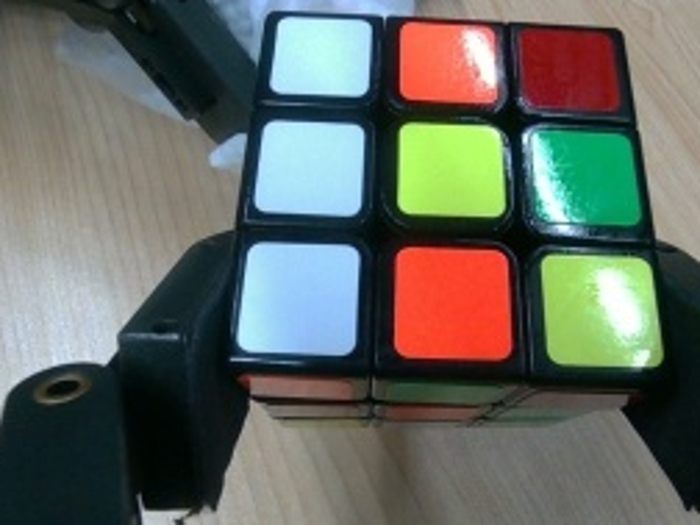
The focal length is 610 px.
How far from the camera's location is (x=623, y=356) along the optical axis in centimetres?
6.7

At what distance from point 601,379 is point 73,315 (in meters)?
0.165

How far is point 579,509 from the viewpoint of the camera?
0.570 feet

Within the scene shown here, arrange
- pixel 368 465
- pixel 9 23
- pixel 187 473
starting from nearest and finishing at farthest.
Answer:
pixel 187 473 → pixel 368 465 → pixel 9 23

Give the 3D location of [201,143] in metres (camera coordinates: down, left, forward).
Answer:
(-0.042, 0.052, 0.215)

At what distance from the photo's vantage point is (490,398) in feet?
0.248

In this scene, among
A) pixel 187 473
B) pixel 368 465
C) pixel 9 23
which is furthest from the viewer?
pixel 9 23

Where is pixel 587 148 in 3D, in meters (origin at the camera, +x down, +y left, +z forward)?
(-0.015, -0.030, 0.076)

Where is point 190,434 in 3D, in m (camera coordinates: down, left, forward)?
(0.018, 0.016, 0.063)

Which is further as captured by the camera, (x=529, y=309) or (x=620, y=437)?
(x=620, y=437)

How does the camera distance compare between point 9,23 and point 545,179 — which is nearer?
point 545,179

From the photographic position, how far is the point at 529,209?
73mm

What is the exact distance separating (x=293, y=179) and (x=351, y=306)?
18mm

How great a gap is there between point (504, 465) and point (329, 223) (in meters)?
0.133

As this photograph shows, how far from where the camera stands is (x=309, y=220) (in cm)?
7.2

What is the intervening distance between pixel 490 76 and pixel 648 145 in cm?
17.7

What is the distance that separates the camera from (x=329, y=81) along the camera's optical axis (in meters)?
0.079

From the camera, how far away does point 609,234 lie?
7.2cm

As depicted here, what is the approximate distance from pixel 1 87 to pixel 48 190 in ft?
0.160

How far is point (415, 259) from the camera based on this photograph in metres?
0.070

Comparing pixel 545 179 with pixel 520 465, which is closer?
pixel 545 179

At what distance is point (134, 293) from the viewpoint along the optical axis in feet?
0.628
